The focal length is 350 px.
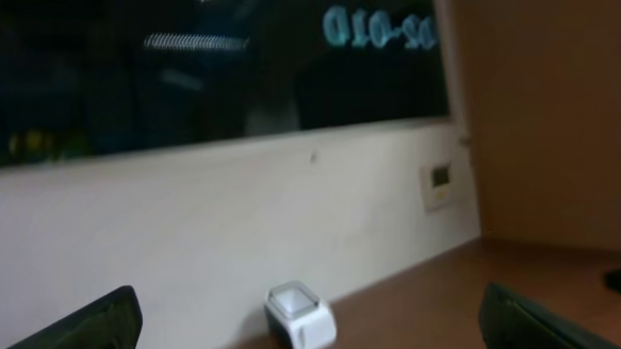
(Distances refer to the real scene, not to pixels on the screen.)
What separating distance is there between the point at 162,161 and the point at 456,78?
91.1 centimetres

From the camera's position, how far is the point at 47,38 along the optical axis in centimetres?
56.0

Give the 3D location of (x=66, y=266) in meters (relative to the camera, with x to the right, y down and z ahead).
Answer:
(-0.381, 0.144, 0.535)

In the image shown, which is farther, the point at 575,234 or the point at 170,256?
the point at 575,234

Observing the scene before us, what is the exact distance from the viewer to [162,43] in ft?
2.14

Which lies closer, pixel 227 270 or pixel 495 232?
pixel 227 270

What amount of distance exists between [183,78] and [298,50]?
0.28 meters

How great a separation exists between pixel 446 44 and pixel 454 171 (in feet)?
1.33

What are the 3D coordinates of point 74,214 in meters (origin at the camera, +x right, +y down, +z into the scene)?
(-0.375, 0.063, 0.545)

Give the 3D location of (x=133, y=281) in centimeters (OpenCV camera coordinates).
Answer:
(-30.0, 18.1, 58.1)

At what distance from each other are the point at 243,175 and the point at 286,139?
0.414 feet

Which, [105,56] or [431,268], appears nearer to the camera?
[105,56]

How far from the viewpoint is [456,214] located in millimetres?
1042

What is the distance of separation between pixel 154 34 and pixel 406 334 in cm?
70.7

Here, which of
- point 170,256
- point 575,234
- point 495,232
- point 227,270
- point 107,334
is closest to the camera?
point 107,334

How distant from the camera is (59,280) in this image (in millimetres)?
528

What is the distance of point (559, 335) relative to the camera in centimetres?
6.5

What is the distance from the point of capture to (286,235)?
2.417 feet

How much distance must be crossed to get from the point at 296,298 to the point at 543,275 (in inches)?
21.05

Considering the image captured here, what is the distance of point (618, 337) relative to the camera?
490 mm

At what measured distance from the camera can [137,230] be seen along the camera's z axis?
59.0 cm

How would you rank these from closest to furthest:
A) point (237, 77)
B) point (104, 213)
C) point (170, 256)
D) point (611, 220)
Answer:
point (104, 213) < point (170, 256) < point (237, 77) < point (611, 220)

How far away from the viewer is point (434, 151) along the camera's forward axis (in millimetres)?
1004
